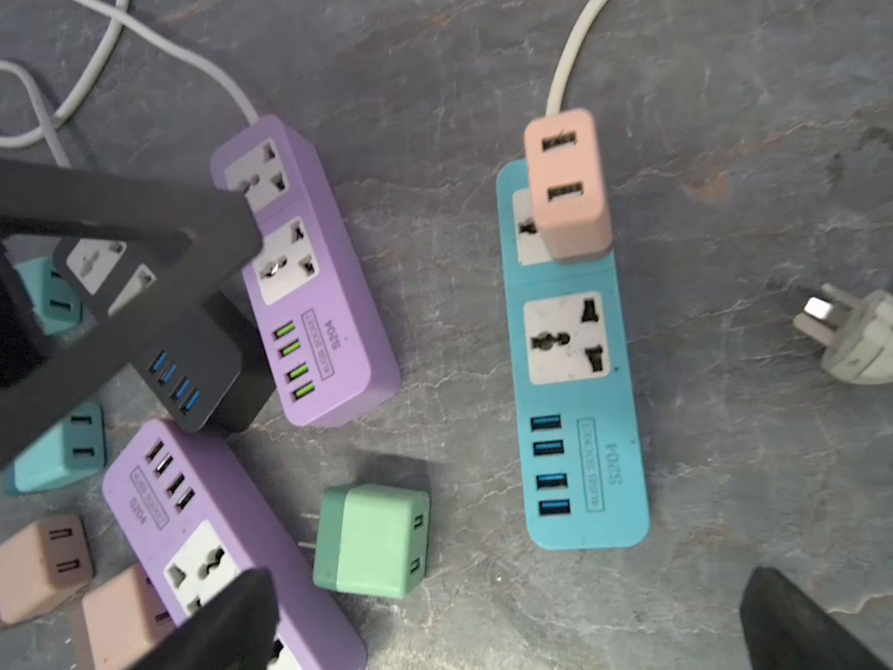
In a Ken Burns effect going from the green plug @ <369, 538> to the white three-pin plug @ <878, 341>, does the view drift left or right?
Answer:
right
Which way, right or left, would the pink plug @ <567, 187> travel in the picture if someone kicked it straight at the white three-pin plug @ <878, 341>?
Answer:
right
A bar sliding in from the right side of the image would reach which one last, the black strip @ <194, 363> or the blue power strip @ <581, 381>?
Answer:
the black strip
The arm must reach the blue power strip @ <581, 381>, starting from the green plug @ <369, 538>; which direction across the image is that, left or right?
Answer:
right
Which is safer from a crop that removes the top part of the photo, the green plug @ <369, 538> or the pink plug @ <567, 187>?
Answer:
the green plug
